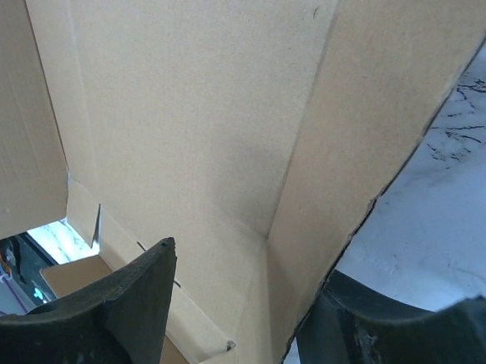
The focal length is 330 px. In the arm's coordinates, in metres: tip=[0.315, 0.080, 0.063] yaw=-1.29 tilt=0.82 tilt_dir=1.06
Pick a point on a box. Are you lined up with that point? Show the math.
Box: at (242, 129)
Spot straight below the gripper: (261, 227)
Gap right in the picture ≈ -0.010 m
Gap up in the picture ≈ 0.050 m
Picture right, in the arm's axes = (cos(yaw), sin(yaw)) = (cos(-1.29), sin(-1.29)) = (0.277, -0.961)
Picture up, in the arm's axes = (-sin(yaw), cos(yaw)) = (0.961, 0.277)
Move = gap right × picture right + gap up × picture up = -0.010 × (0.277, -0.961) + 0.050 × (0.961, 0.277) = (0.045, 0.023) m
Goal = tip + move = (0.315, 0.080) + (0.045, 0.023) = (0.360, 0.103) m
Length of the move = √(0.045² + 0.023²) = 0.051 m
Lined up (within 0.02 m)? 0.051 ≥ 0.02, so no
